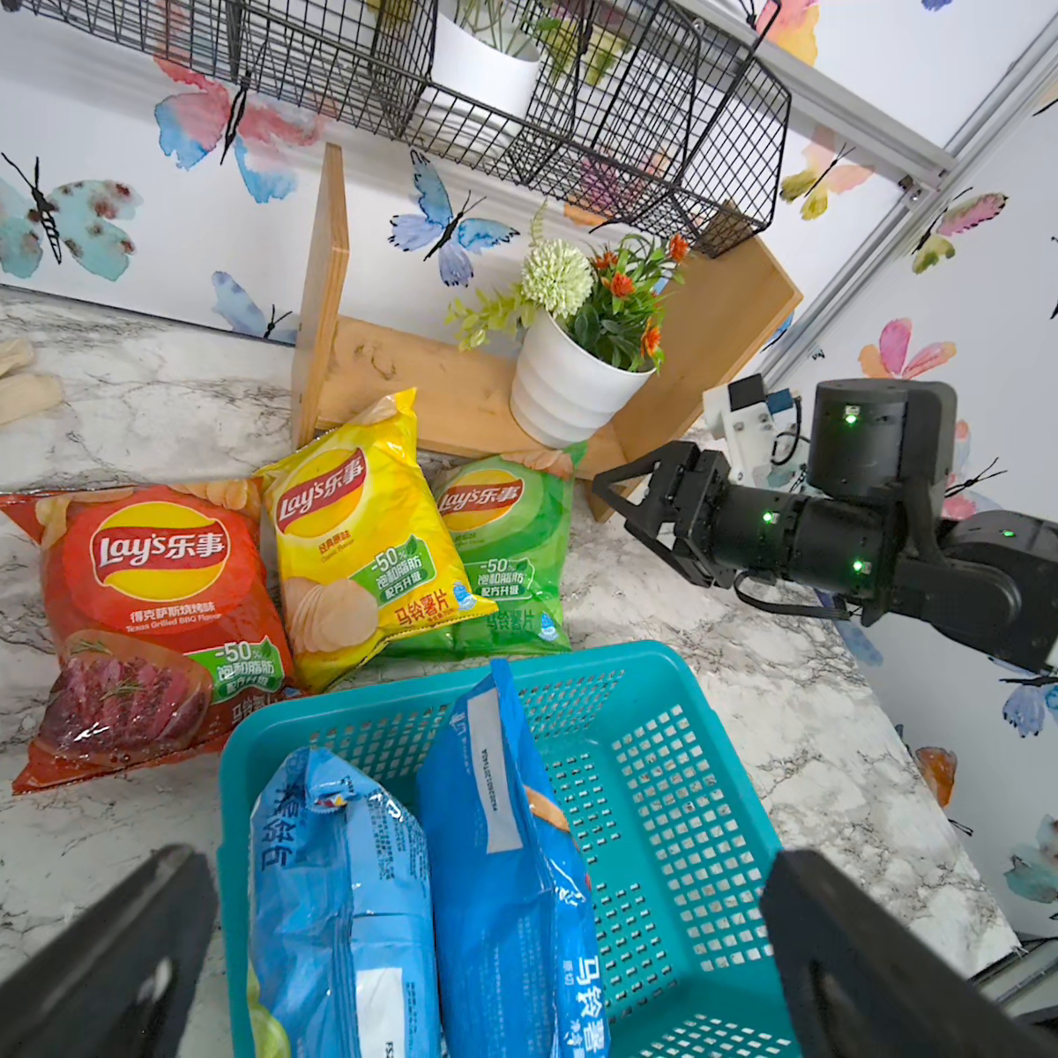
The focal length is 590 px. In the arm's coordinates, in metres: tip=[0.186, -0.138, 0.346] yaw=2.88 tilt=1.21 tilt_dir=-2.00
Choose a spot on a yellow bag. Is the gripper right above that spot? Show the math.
Yellow bag: at (376, 585)
Where the gripper would land: (302, 984)
Gap right in the picture ≈ 0.024 m
Gap up in the picture ≈ 0.222 m
Picture right, in the arm's axes = (cos(yaw), sin(yaw)) = (cos(2.88), sin(2.88)) = (-0.966, 0.259)
Picture up, in the arm's axes = (-sin(yaw), cos(yaw)) = (-0.259, -0.966)
Move = gap right × picture right + gap up × picture up = 0.024 × (-0.966, 0.259) + 0.222 × (-0.259, -0.966) = (-0.081, -0.208) m
Goal = tip + move = (0.186, -0.138) + (-0.081, -0.208) = (0.105, -0.346) m
Distance to move = √((-0.081)² + (-0.208)²) = 0.223 m
Lined up (within 0.02 m)? 0.223 ≥ 0.02, so no
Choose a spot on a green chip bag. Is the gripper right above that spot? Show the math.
Green chip bag: at (505, 501)
Where the gripper would land: (302, 984)
Gap right in the picture ≈ 0.119 m
Gap up in the picture ≈ 0.320 m
Picture right, in the arm's axes = (cos(yaw), sin(yaw)) = (cos(2.88), sin(2.88)) = (-0.966, 0.259)
Picture up, in the arm's axes = (-sin(yaw), cos(yaw)) = (-0.259, -0.966)
Move = gap right × picture right + gap up × picture up = 0.119 × (-0.966, 0.259) + 0.320 × (-0.259, -0.966) = (-0.198, -0.278) m
Goal = tip + move = (0.186, -0.138) + (-0.198, -0.278) = (-0.012, -0.416) m
Distance to move = √((-0.198)² + (-0.278)²) = 0.341 m
Lined up (within 0.02 m)? 0.341 ≥ 0.02, so no
